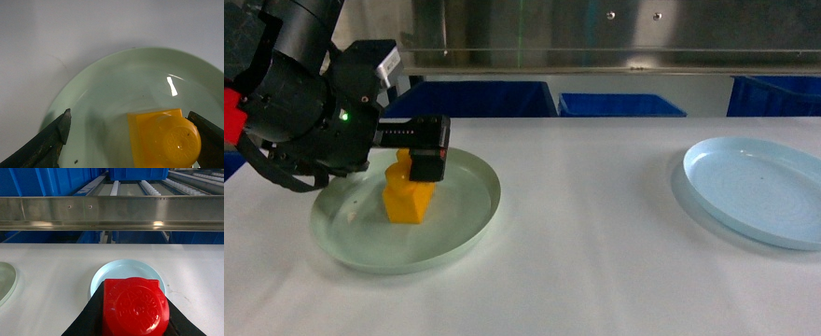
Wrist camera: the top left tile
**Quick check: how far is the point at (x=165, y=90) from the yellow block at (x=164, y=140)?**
Approximately 2.9 inches.

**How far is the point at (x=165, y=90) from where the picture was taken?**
I'd estimate 5.2 inches.

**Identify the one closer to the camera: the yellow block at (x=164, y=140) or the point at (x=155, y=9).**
Should be the yellow block at (x=164, y=140).

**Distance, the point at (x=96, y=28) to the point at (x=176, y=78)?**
Roughly 3.7 inches in a straight line.

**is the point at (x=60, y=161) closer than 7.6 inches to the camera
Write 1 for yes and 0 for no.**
1

